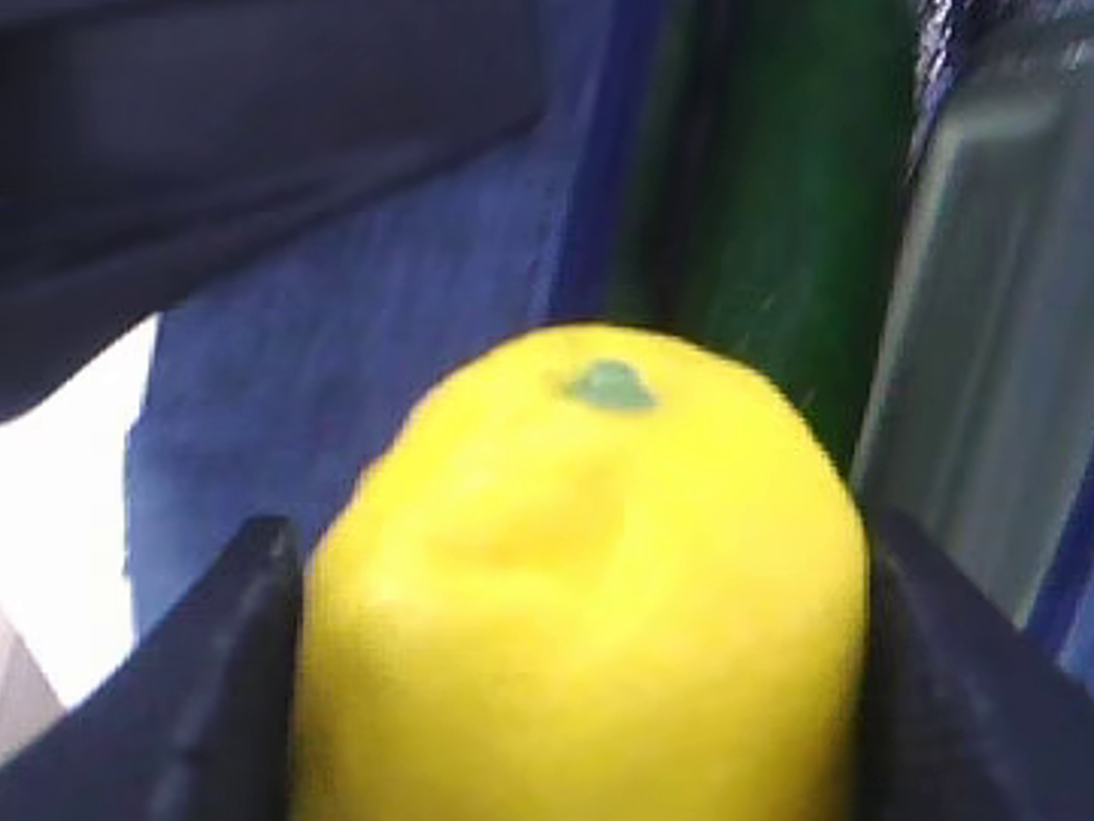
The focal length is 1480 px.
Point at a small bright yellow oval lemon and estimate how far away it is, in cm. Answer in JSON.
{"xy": [586, 598], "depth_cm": 9.6}
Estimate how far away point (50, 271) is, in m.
0.165
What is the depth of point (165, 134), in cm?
17.2
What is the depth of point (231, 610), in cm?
10.1
